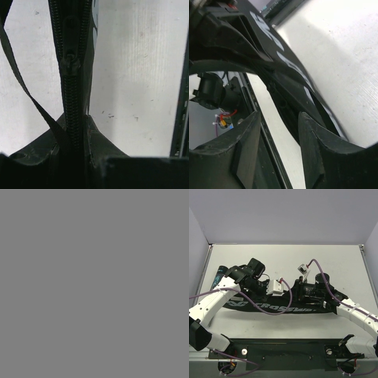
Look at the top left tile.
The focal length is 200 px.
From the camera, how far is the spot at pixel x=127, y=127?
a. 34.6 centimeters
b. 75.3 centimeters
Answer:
a
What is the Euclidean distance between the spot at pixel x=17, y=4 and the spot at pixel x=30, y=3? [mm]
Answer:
19 millimeters
